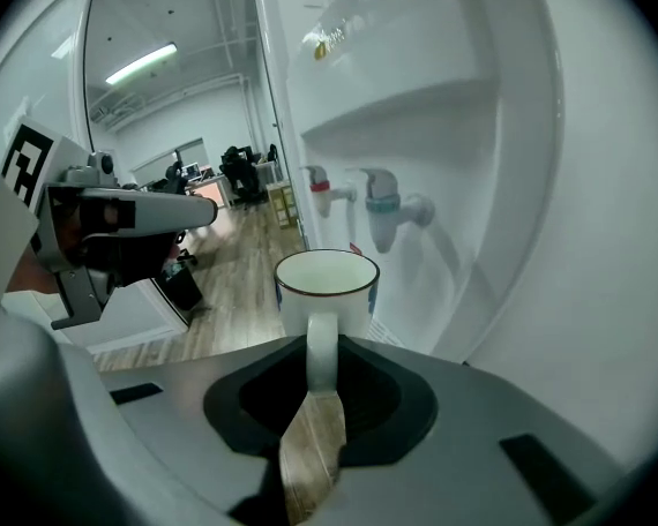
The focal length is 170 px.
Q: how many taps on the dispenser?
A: There are two taps.
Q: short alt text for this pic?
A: Gripper view of a mug by a water dispenser
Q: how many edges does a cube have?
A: 12 edges
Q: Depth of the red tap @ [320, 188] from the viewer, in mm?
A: 196 millimetres
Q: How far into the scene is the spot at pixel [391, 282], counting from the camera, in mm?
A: 215 millimetres
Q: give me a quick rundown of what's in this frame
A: A white mug with a dark rim sits near the gripper, handle facing the camera, in front of a white water dispenser with two taps. On the left there's a device with a black and white marker on it. Behind that is an office-like room with a wood-look floor, a dark chair and a ceiling light.
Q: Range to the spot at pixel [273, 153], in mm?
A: 3197 millimetres
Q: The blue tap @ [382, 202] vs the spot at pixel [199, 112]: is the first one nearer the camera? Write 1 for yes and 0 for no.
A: 1
